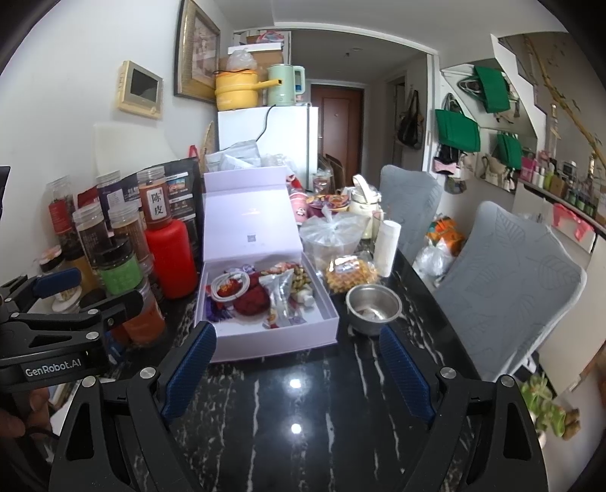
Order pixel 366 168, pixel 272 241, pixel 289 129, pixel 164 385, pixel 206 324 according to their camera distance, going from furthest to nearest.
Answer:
pixel 366 168 → pixel 289 129 → pixel 272 241 → pixel 206 324 → pixel 164 385

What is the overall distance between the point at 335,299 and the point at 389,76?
3250 millimetres

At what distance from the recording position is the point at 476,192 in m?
1.768

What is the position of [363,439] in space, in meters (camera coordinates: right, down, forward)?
(0.083, 0.229, 0.222)

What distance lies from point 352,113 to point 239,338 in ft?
13.525

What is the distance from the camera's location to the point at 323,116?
11.234ft

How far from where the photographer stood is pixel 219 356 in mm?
325

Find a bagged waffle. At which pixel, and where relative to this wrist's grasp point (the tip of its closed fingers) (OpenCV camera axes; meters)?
[350, 274], offset (0.106, -0.005, 0.334)

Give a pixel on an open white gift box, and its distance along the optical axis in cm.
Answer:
(273, 344), 33.7 cm

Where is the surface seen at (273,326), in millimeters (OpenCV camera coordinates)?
(-40, 110, 365)

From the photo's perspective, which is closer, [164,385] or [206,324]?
[164,385]

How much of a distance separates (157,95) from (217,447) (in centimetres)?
90.6

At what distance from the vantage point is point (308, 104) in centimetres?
102.8

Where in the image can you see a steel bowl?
(373, 309)

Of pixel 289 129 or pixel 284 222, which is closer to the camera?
pixel 284 222

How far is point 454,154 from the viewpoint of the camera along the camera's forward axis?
1.546m

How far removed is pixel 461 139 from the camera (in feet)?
4.504

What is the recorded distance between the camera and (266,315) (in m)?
0.423

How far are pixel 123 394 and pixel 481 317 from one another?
2.351 feet

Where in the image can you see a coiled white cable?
(231, 285)

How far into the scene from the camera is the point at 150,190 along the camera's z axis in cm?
36.0
